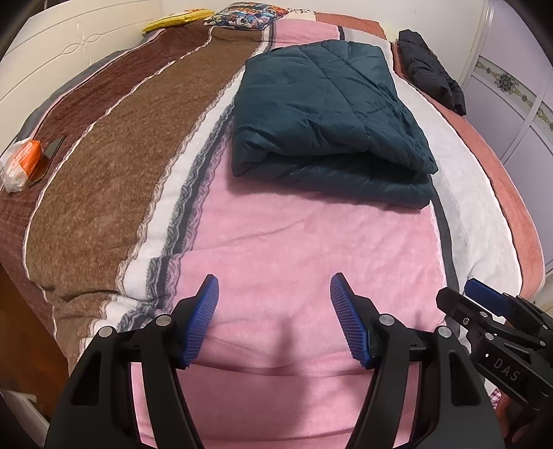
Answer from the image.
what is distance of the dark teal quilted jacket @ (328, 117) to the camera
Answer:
Maybe 7.2 inches.
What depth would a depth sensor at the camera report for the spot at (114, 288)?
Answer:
Somewhere near 6.5 inches.
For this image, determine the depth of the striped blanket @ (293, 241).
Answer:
I'd estimate 8.7 inches.
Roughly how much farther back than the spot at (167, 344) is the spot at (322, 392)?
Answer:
Close to 3.7 inches.
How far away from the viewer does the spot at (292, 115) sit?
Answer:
Estimated at 7.3 inches.
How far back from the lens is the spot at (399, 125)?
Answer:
8.0 inches, roughly.
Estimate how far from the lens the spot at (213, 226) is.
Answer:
8.8 inches.
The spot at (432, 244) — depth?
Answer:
It's roughly 9.6 inches from the lens.
